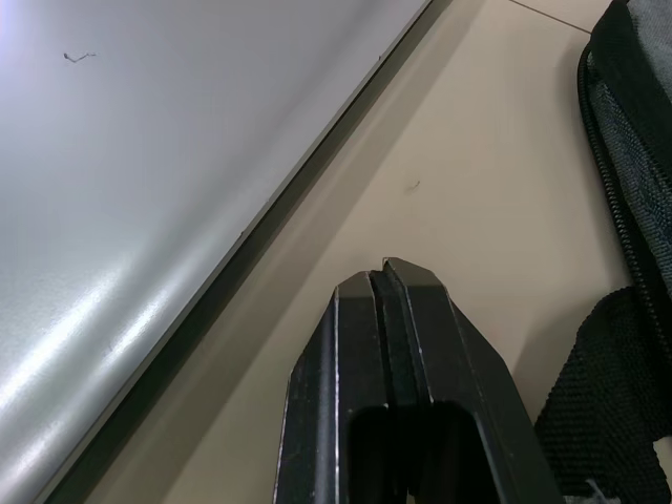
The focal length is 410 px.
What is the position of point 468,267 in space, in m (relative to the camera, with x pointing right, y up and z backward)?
(0.035, -0.005, -0.106)

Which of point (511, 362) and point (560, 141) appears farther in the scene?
point (560, 141)

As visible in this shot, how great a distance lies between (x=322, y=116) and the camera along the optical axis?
0.117m

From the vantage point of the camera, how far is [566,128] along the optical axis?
13.2 cm

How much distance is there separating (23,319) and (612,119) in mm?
163

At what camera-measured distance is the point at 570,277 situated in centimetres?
10.5

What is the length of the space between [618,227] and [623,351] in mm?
39

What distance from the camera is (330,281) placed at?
0.101 meters

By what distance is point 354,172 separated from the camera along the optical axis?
117 mm

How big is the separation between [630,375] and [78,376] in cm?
11.4

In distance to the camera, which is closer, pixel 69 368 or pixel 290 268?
pixel 69 368

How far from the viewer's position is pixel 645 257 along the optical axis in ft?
0.339

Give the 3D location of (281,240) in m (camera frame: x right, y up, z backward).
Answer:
(-0.013, 0.002, -0.104)

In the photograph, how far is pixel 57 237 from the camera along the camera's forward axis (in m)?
0.089

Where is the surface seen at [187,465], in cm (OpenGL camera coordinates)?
(-2.8, -4.3, -8.0)

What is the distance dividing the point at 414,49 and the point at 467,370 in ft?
0.408

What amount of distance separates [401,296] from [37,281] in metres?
0.075

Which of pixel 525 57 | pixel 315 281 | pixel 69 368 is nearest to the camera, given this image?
pixel 69 368

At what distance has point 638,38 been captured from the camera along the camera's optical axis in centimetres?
12.0

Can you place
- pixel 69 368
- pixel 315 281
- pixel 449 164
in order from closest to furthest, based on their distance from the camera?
pixel 69 368 → pixel 315 281 → pixel 449 164

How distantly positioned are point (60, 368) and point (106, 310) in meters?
0.013

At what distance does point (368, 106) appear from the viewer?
0.426 ft
